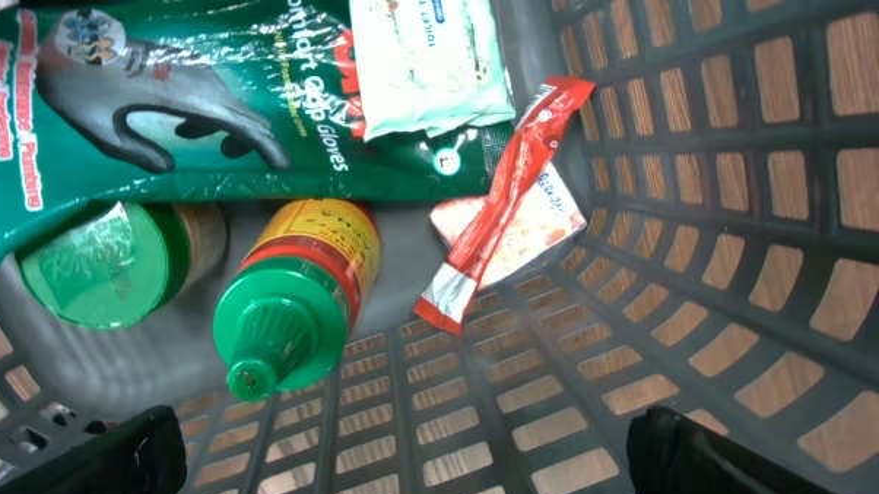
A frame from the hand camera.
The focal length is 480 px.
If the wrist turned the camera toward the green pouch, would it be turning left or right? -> Left.
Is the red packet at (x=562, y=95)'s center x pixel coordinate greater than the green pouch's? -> Yes.
